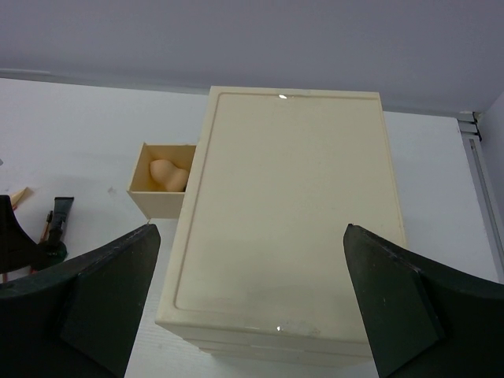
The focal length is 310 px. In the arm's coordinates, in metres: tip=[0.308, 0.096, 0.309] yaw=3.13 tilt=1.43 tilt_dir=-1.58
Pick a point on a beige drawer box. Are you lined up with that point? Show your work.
Beige drawer box: pixel (293, 163)
Going straight down, the gripper lands at: (254, 279)
Gap right in the image ≈ 0.034 m
Gap up in the image ≈ 0.098 m
Image right, in the arm's axes = (cos(yaw), sin(yaw)) = (cos(3.13), sin(3.13)) = (-1.000, 0.012)
Image up, in the arm's axes = (-sin(yaw), cos(yaw)) = (-0.012, -1.000)
Move = gap right × image right + gap up × image up = 0.034 × (-1.000, 0.012) + 0.098 × (-0.012, -1.000) = (-0.035, -0.098) m
Target = tip + move = (0.308, 0.096) + (-0.035, -0.098) = (0.273, -0.002) m
Length of the move = √((-0.035)² + (-0.098)²) = 0.104 m
Lined up (within 0.02 m)? 0.104 ≥ 0.02, so no
